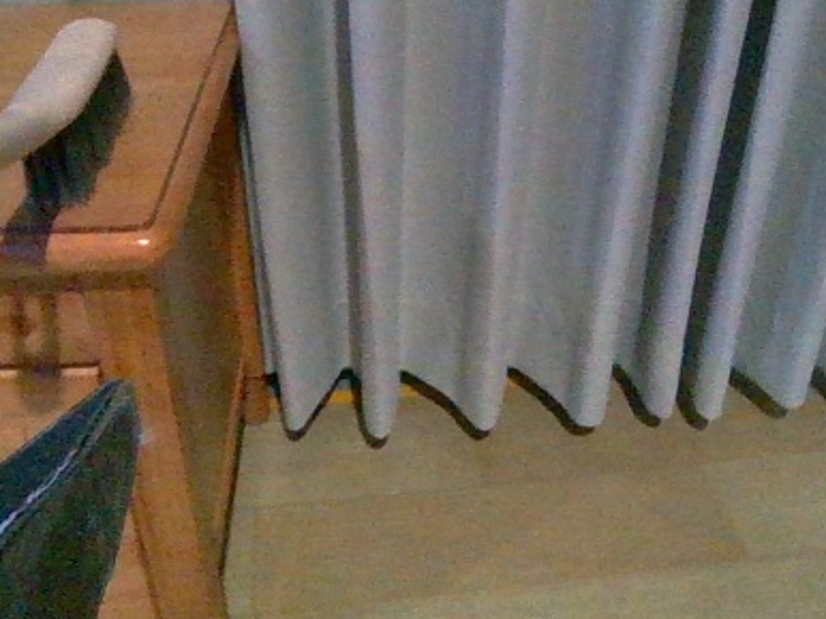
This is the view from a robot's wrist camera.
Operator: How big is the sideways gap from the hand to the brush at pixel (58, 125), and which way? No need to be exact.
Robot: Best guess: 19 cm to the left.
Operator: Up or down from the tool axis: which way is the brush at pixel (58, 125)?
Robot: Move the gripper down.
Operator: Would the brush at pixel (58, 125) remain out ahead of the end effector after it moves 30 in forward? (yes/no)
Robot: No.
